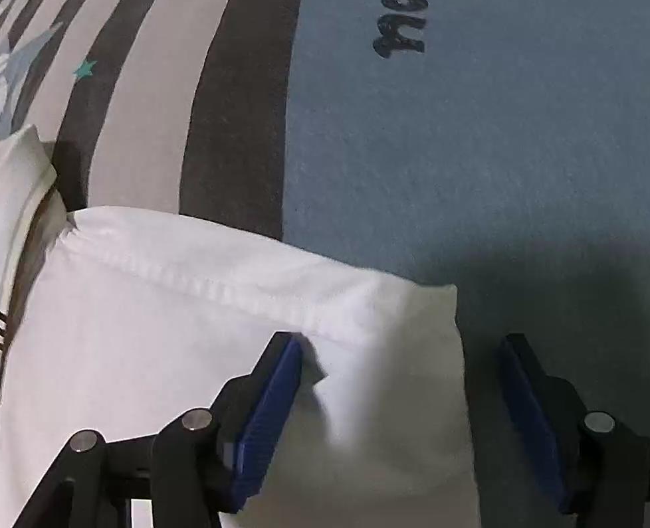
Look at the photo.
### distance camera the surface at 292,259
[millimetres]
125 millimetres.

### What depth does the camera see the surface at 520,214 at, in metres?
0.120 metres.

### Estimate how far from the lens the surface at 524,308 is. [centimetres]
11.3 centimetres.

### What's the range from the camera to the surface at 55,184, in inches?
7.2 inches.

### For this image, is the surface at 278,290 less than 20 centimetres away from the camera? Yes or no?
Yes.

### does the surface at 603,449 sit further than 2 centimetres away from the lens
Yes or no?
Yes.

